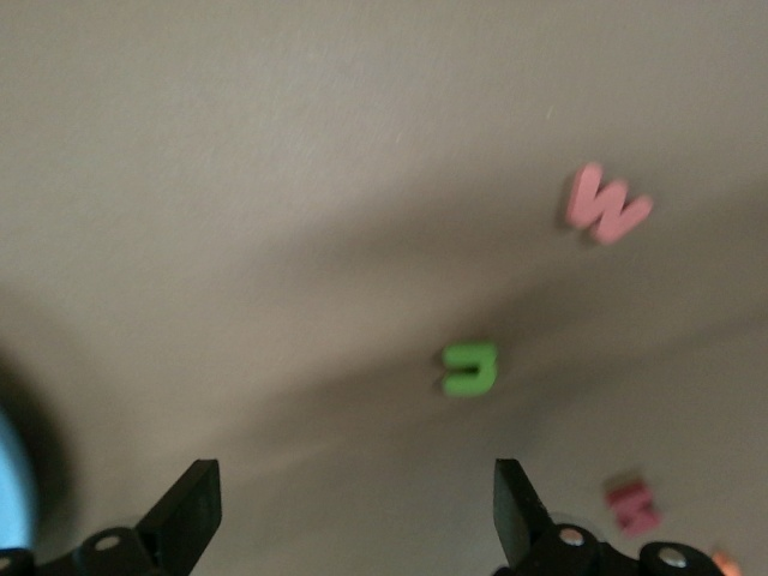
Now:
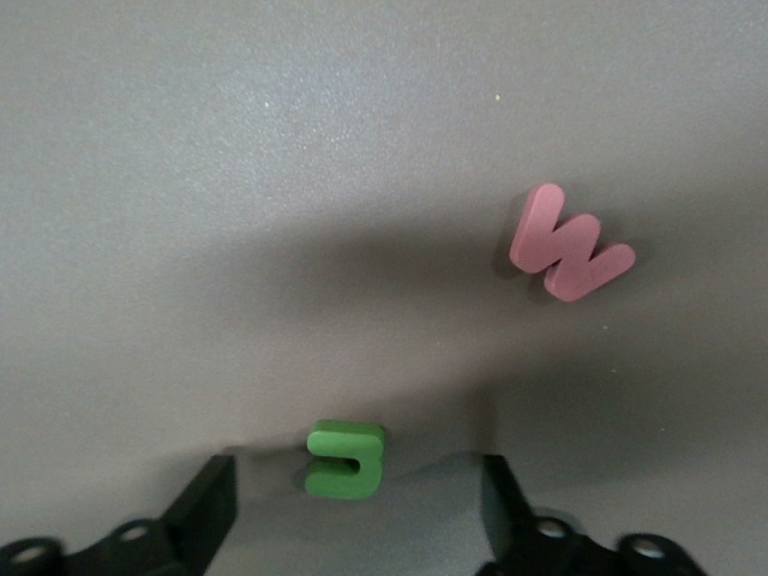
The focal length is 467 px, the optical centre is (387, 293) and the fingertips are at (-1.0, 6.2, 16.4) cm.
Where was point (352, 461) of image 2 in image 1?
[474, 368]
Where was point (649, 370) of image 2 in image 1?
[668, 282]
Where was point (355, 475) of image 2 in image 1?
[477, 377]
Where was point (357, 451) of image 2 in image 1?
[478, 361]
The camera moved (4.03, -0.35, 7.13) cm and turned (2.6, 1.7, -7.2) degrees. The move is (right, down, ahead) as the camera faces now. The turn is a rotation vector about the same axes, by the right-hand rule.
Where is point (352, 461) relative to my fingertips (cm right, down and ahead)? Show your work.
Match in image 1: (474, 368)
Lens distortion: small
Corrected for the turn = (474, 368) rotated by (-2.6, -1.7, 7.2) degrees = (449, 399)
Disparity in x = 449 - 352 = 97 px
Pixels from centre = 449 - 387 = 62 px
Depth = (focal length · move right - pixels from centre · move ahead) / disparity = (467 · 4.03 - 62 · 7.13) / 97 = (1882.01 - 442.06) / 97 = 1439.95 / 97 = 14.8 cm
Right of the camera = (x - centre x) · depth / focal length = (352 - 387) · 14.8 / 467 = -1.1 cm
Down from the camera = (y - centre y) · depth / focal length = (461 - 293) · 14.8 / 467 = 5.3 cm
From the fingertips = (right, down, depth) - fingertips = (-1.1, 5.3, 14.8) - (-1.0, 6.2, 16.4) = (-0.1, -0.9, -1.6) cm
Between the fingers? yes
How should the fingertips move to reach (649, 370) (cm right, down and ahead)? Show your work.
Match in image 1: (668, 282)
Lens distortion: small
Corrected for the turn = (668, 282) rotated by (-2.6, -1.7, 7.2) degrees = (648, 337)
Disparity in y = 337 - 370 = -33 px
Pixels from centre = 337 - 293 = 44 px
Depth = (focal length · move down - pixels from centre · move ahead) / disparity = (467 · (-0.35) - 44 · 7.13) / (-33) = (-163.45 - 313.72) / (-33) = -477.17 / (-33) = 14.5 cm
Right of the camera = (x - centre x) · depth / focal length = (649 - 387) · 14.5 / 467 = 8.1 cm
Down from the camera = (y - centre y) · depth / focal length = (370 - 293) · 14.5 / 467 = 2.4 cm
From the fingertips = (right, down, depth) - fingertips = (8.1, 2.4, 14.5) - (-1.0, 6.2, 16.4) = (9.1, -3.8, -1.9) cm
Between the fingers? no
